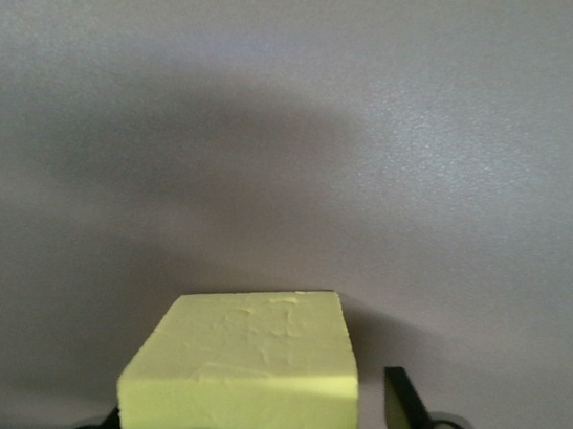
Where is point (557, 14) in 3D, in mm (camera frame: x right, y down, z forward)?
(93, -68, 136)

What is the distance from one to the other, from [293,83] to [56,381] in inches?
6.05

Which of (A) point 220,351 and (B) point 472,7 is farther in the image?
(B) point 472,7

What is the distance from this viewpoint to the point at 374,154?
14.7 cm

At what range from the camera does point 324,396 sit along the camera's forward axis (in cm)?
9.7

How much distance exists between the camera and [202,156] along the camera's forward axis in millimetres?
149

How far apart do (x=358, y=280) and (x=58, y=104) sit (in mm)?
127

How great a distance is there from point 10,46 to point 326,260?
0.440ft

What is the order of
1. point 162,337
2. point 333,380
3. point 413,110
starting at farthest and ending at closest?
point 413,110
point 162,337
point 333,380

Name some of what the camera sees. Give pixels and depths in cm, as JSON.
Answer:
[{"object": "yellow block", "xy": [243, 381], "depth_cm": 9.8}]

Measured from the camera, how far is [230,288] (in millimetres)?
158

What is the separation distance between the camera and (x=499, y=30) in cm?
13.8

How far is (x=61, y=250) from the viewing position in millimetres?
158

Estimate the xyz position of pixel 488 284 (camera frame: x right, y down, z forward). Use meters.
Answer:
(0.079, 0.027, 0.154)

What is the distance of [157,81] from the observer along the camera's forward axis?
145mm

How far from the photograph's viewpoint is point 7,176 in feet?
0.504

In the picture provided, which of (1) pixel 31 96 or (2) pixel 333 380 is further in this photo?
(1) pixel 31 96

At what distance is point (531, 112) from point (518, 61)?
19 millimetres
